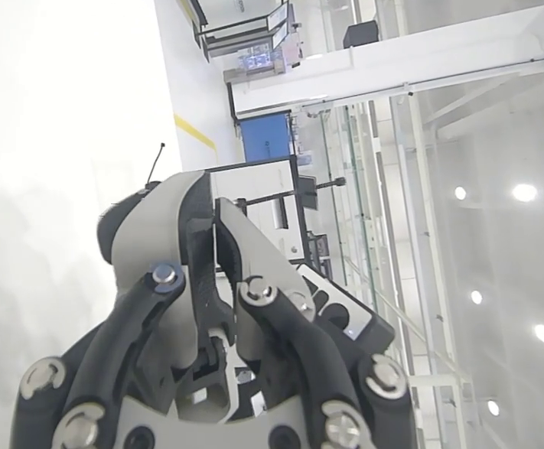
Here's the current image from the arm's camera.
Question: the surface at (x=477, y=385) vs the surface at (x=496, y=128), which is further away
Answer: The surface at (x=477, y=385)

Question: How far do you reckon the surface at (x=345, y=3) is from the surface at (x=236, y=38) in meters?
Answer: About 2.04 m

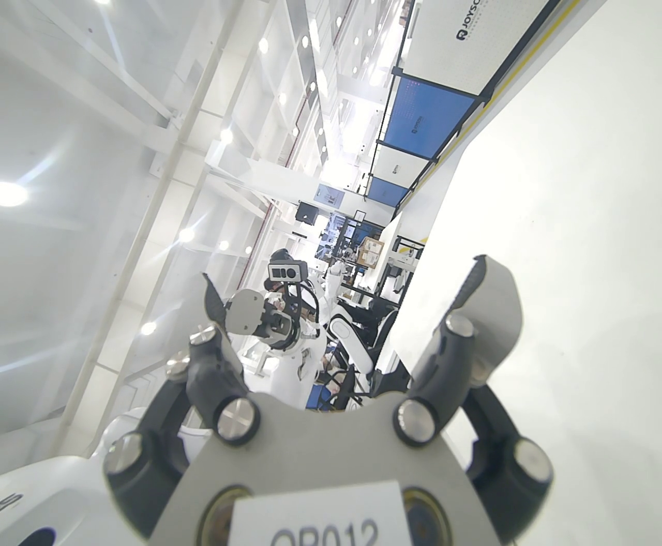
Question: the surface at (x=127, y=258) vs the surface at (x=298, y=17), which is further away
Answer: The surface at (x=298, y=17)

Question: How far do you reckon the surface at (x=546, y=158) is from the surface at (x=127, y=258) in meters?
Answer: About 6.91 m

